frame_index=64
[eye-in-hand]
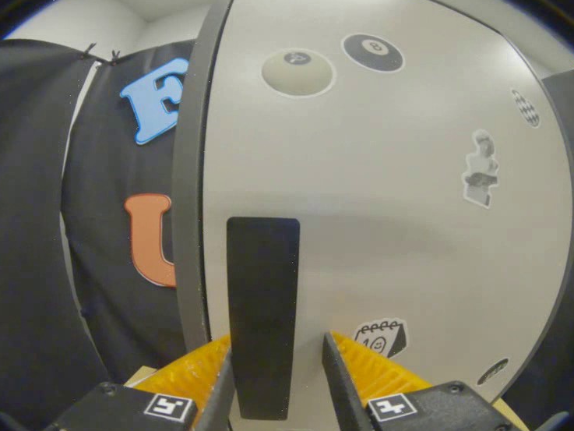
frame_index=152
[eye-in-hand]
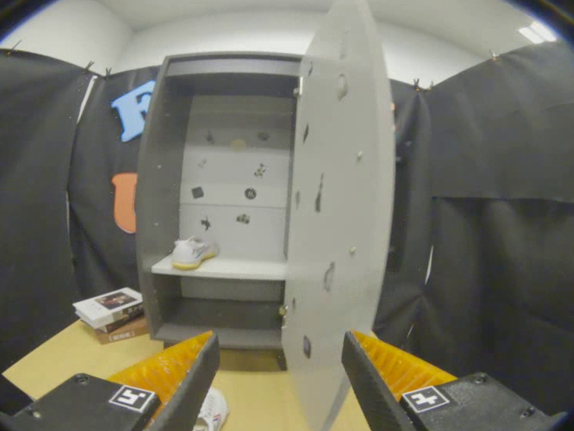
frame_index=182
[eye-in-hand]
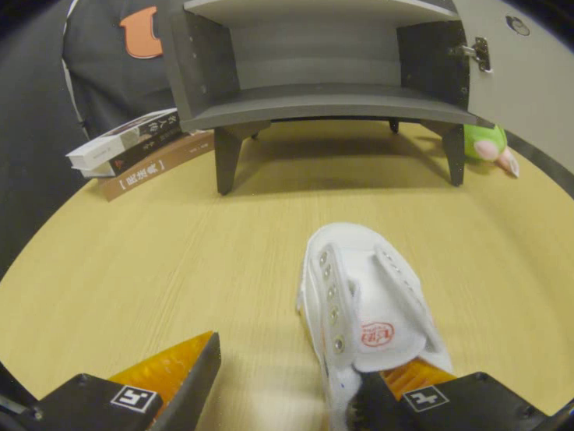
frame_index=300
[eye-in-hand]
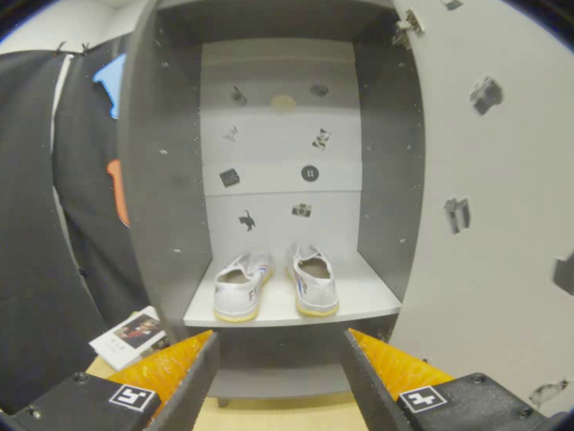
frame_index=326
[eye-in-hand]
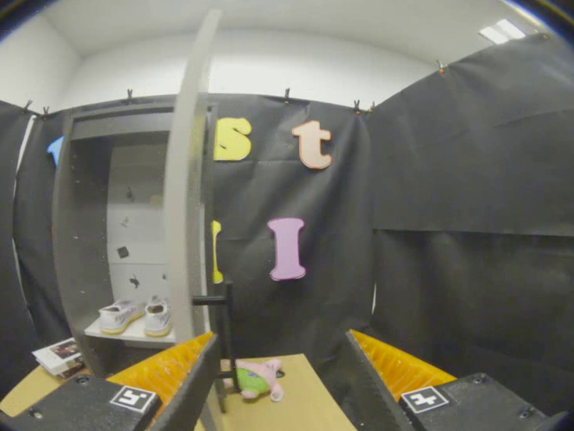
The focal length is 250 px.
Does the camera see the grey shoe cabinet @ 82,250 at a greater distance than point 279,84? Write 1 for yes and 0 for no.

0

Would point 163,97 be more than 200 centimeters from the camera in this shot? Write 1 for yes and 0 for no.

0

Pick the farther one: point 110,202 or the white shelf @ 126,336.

point 110,202

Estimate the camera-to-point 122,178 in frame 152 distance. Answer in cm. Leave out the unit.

50.2

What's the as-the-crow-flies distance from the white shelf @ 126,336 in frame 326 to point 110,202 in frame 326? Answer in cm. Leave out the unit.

51.7

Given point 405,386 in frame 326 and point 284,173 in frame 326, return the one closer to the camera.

point 405,386 in frame 326

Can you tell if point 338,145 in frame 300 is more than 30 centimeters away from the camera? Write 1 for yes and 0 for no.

1

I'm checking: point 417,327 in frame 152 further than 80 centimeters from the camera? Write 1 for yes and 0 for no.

0

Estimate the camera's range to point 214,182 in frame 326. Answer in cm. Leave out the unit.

108.2

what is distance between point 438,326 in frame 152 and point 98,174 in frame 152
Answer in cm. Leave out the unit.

90.2

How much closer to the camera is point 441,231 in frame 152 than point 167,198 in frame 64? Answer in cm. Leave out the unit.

11.9

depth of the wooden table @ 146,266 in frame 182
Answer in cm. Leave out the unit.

23.4

